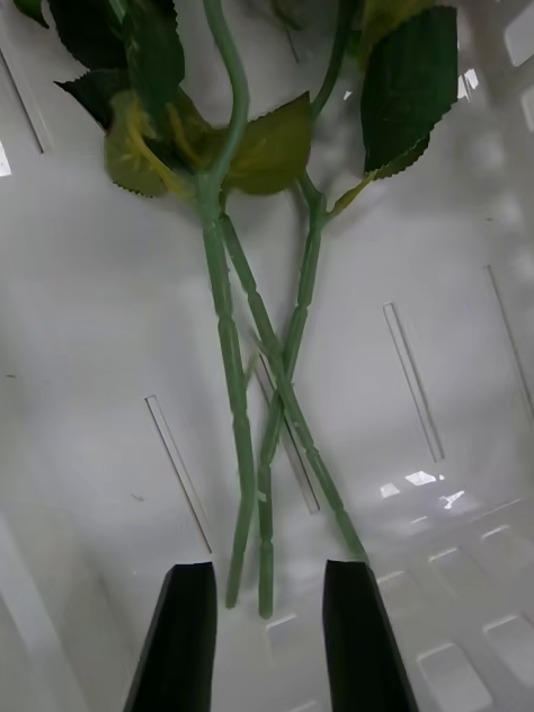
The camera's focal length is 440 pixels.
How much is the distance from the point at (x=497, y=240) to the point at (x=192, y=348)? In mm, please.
137
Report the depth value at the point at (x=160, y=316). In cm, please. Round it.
18
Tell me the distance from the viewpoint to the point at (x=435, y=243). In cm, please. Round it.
19
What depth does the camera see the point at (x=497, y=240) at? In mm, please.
189
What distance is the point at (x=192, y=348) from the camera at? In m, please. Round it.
0.18
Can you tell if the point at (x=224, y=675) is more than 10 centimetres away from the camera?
Yes
